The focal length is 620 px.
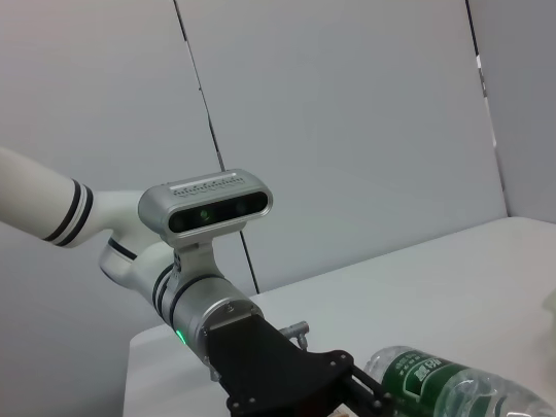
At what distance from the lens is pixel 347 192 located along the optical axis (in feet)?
2.97

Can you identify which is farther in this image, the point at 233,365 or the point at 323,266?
the point at 323,266

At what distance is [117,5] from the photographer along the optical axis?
32.11 inches

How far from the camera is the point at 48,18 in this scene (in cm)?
80.2

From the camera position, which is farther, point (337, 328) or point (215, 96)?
point (215, 96)

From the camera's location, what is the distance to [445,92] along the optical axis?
2.988ft

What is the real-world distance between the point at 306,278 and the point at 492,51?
0.41 m

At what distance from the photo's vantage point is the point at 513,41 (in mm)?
833

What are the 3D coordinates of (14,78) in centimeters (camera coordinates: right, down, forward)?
(-33.6, -16.6, 80.4)

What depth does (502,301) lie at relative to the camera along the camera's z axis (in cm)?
65.1

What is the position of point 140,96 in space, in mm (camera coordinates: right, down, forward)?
(-183, -150, 836)

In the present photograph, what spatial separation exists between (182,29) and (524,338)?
56.6 centimetres

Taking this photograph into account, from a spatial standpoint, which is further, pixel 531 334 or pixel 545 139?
pixel 545 139

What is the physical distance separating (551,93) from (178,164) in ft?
1.61

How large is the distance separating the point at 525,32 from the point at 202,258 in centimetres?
55.9

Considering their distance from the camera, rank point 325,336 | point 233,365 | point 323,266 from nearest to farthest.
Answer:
1. point 233,365
2. point 325,336
3. point 323,266

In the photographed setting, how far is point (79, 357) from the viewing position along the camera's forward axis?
2.835ft

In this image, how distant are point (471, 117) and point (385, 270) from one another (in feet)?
0.88

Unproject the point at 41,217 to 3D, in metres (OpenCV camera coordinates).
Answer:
(-0.208, 0.008, 0.551)

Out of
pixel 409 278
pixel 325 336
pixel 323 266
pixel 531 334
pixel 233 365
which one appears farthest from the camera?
pixel 323 266

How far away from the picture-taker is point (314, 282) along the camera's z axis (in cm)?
87.2

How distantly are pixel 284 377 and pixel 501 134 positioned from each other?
26.68 inches

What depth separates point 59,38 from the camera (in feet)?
2.65
